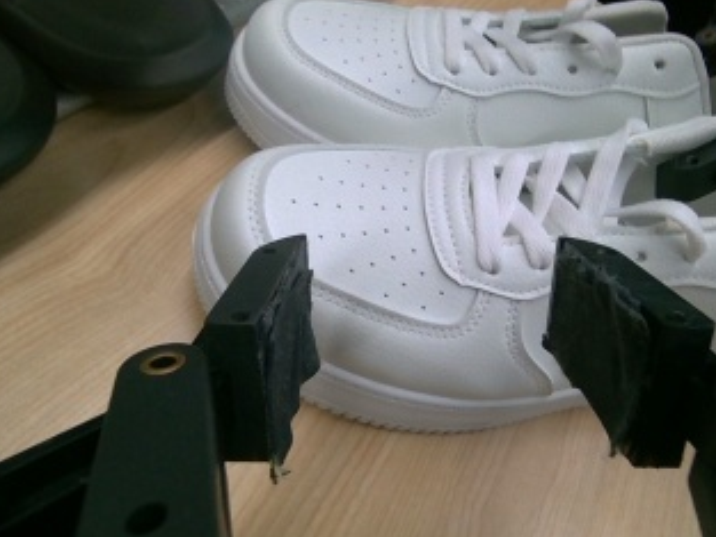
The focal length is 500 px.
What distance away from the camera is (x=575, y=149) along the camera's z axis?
170mm

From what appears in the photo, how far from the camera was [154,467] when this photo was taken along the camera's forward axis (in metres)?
0.055

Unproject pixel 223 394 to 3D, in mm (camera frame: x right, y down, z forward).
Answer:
(-20, 19, 75)

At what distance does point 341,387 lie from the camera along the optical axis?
168 mm

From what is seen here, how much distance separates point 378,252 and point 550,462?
11.9 cm

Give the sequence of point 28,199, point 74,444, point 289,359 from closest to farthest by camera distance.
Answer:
1. point 74,444
2. point 289,359
3. point 28,199

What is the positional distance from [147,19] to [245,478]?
0.190 meters

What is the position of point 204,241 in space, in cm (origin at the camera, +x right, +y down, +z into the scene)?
(-5.1, -0.9, 16.8)

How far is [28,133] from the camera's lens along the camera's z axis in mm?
178

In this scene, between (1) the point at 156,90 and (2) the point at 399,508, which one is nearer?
(2) the point at 399,508

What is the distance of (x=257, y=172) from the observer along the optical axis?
6.43 inches

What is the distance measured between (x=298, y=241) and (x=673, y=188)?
15.1cm

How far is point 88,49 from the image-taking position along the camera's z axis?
0.654 ft

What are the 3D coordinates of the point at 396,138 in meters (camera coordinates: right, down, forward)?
(0.017, -0.055, 0.208)

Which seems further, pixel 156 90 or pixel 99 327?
pixel 156 90

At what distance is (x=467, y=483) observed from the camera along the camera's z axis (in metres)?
0.187

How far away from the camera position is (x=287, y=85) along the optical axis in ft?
0.678

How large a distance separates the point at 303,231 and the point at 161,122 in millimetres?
124

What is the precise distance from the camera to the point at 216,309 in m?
0.078

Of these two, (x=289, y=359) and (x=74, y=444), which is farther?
(x=289, y=359)

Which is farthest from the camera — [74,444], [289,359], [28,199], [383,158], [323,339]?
[28,199]

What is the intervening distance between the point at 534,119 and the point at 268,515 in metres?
0.181

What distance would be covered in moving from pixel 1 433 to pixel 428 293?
0.458 ft
